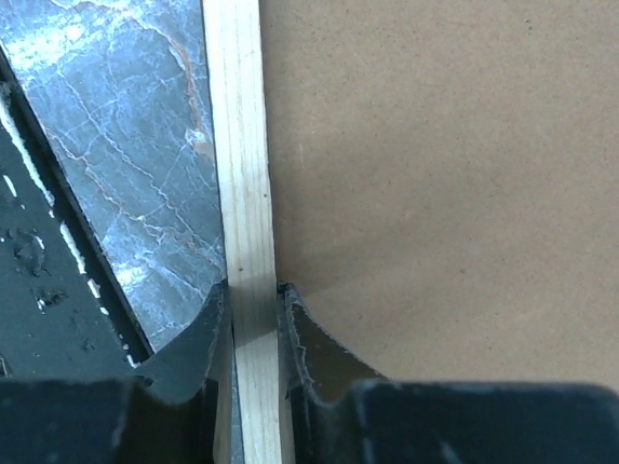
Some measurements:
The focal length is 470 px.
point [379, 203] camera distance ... 6.2 in
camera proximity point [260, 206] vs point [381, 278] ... point [260, 206]
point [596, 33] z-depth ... 6.2 in
